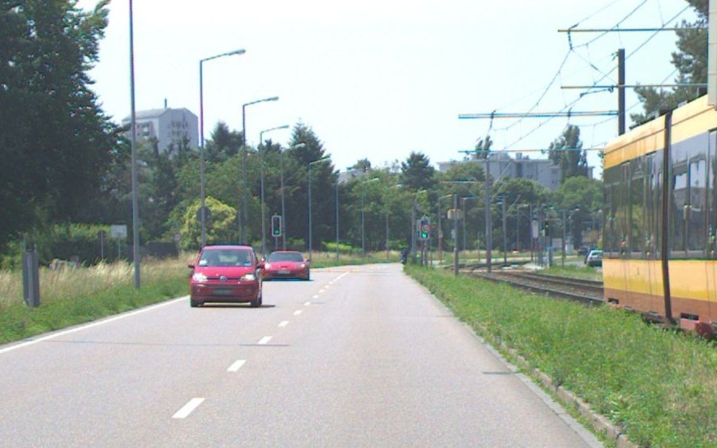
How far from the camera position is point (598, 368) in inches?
1092

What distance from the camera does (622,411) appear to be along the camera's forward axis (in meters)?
23.2

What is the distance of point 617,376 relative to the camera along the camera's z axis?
2657 cm

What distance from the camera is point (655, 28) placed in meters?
75.6

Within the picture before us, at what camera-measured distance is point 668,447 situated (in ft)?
62.9
